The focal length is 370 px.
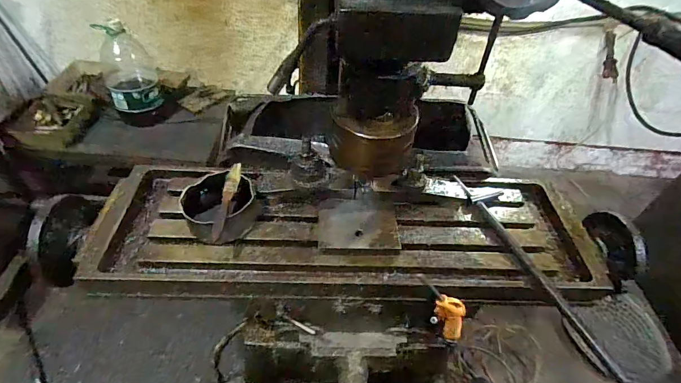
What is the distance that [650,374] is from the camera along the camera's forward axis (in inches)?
55.46

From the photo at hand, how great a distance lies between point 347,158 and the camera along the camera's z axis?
1.855ft

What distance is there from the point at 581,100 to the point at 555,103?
11.4 cm

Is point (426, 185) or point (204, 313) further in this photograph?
point (204, 313)

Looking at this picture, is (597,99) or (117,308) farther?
(597,99)

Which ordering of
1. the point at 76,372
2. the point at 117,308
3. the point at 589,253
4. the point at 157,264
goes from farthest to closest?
1. the point at 117,308
2. the point at 76,372
3. the point at 589,253
4. the point at 157,264

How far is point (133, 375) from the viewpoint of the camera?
123.8cm

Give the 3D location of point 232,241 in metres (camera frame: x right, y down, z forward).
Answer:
(-0.169, 0.079, 0.578)

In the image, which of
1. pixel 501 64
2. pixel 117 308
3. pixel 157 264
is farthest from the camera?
pixel 501 64

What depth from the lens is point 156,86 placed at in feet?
4.71

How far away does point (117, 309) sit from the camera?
1.40m

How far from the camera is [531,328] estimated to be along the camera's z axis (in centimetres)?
142.2

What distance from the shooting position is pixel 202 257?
1.881 feet

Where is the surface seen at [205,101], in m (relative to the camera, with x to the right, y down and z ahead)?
(-0.579, -0.384, 1.578)

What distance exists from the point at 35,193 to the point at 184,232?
1.35 m

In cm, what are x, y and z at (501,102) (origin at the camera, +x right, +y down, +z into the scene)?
(80.9, -44.4, 184.6)

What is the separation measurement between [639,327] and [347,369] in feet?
4.85

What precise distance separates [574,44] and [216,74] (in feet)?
5.32

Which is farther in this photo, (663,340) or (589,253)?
(663,340)

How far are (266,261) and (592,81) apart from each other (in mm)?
1836

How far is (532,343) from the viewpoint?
132.8 cm

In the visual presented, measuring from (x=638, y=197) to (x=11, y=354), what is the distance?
303.8cm

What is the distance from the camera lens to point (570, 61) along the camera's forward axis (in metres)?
1.66
